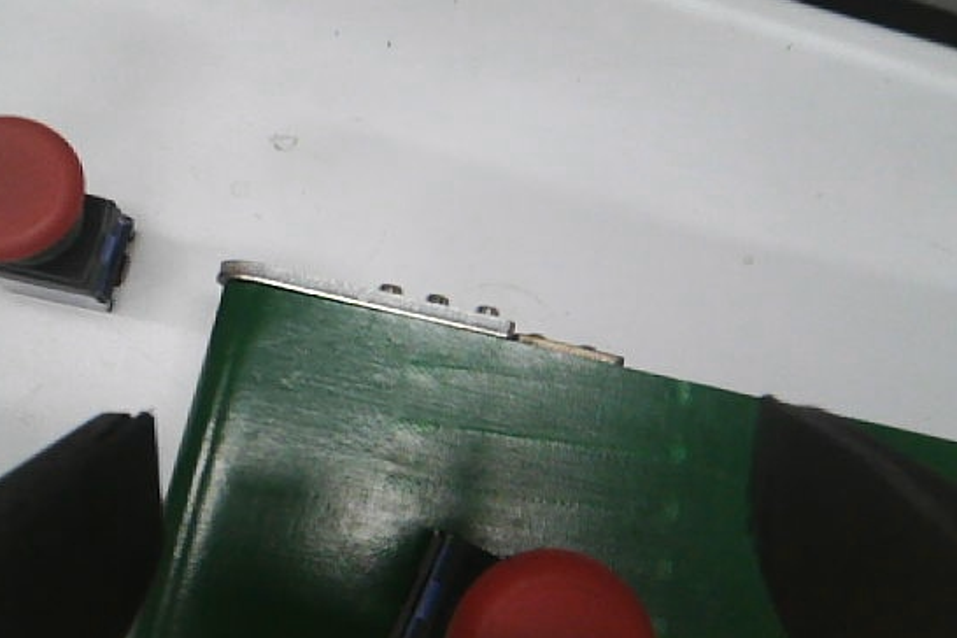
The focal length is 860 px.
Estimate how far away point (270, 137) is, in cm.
30.9
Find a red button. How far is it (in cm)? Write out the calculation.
Position in the image: (4, 176)
Edge pixels: (2, 116), (2, 262)
Span in pixels = 262 - 116 = 146 px
Real span ≈ 3.8 cm
Distance = focal length · real span / span in pixels = 860 · 3.8 / 146 = 22.4 cm
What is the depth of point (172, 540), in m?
0.210
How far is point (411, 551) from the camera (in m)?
0.218
